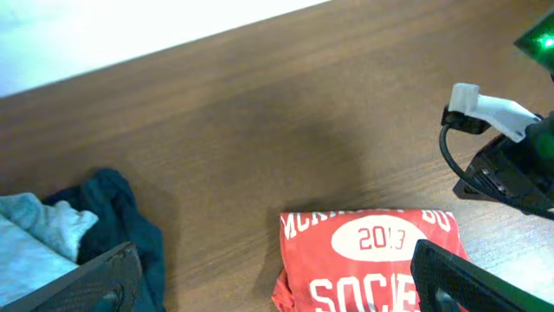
Which of the image's two halves, left or right, should you print if you want the part of the cloth @ 54,224 in the print?
[A] right
[B] left
-> B
To reach the navy garment @ 105,198 from the image centre, should the gripper move away from or towards the image's left edge?
[A] towards
[B] away from
-> A
